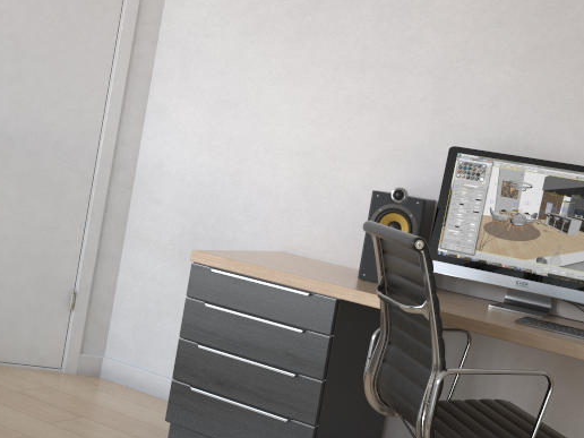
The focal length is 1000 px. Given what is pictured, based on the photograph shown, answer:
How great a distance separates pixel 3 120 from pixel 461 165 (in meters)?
2.08

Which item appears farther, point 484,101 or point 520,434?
point 484,101

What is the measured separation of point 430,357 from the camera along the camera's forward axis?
9.23 ft

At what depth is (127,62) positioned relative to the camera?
4.54 metres

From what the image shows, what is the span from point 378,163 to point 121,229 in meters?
1.33

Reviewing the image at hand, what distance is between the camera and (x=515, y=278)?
3481 millimetres

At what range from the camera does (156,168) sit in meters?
4.54

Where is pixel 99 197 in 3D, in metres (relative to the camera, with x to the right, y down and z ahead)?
(-0.88, -0.10, 4.57)

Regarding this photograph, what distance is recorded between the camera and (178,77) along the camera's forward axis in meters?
4.50

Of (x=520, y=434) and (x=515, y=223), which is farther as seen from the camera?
(x=515, y=223)

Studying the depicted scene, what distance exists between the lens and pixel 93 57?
4509mm

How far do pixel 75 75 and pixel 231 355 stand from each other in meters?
1.66

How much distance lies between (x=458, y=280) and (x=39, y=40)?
2143 millimetres

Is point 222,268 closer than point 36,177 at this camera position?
Yes

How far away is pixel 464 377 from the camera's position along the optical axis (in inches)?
148

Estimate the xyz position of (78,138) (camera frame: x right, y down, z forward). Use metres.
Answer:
(-0.97, -0.36, 4.53)

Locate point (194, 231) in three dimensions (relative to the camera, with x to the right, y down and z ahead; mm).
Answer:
(-430, 54, 4420)

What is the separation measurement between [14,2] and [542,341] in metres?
2.76

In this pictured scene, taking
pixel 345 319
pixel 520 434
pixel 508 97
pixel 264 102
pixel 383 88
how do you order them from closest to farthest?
pixel 520 434 < pixel 345 319 < pixel 508 97 < pixel 383 88 < pixel 264 102

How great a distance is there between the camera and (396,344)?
309cm

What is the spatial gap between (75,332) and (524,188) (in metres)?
2.20

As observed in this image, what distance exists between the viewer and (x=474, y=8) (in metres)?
3.77

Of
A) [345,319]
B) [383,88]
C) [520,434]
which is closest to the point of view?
[520,434]
